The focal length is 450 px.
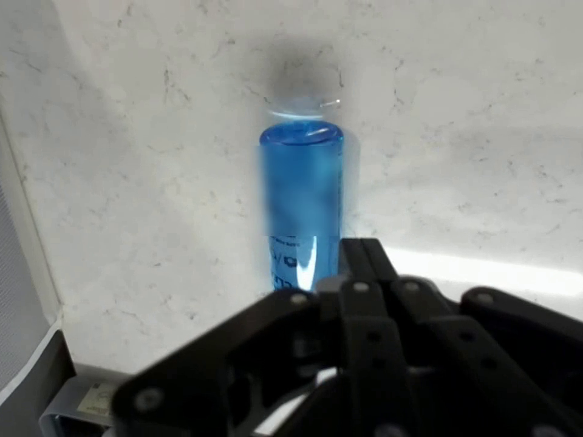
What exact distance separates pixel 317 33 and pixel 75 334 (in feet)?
1.153

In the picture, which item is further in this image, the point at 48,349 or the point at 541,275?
the point at 48,349

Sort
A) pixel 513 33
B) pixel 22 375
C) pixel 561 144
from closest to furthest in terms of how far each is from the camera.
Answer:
pixel 513 33 < pixel 561 144 < pixel 22 375

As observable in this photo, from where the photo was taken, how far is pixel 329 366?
12.8 cm

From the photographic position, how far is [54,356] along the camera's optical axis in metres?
0.429

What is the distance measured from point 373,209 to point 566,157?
11.2 cm

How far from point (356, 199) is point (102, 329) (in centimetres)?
27.2

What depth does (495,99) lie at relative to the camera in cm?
24.8

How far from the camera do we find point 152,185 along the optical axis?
31.3 centimetres

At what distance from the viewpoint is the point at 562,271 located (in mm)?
296

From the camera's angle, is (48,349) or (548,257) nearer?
(548,257)

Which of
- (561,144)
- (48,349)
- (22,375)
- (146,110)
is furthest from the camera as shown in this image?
(48,349)

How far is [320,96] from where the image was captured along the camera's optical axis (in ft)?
0.857

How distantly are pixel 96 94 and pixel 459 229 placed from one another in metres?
0.250

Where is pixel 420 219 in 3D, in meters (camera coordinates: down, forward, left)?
(0.001, 0.293, -0.084)

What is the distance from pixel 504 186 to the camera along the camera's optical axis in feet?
0.895

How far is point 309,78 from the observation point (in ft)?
0.843

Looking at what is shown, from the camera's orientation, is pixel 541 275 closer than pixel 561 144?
No

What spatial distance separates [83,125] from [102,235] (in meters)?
0.091

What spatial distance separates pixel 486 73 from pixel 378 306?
0.591 feet

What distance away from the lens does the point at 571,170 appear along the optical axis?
10.31 inches

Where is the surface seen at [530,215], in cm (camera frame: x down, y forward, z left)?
(-0.2, 28.0, -14.7)

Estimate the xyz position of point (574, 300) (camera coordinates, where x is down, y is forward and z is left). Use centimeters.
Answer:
(5.6, 30.7, -19.1)
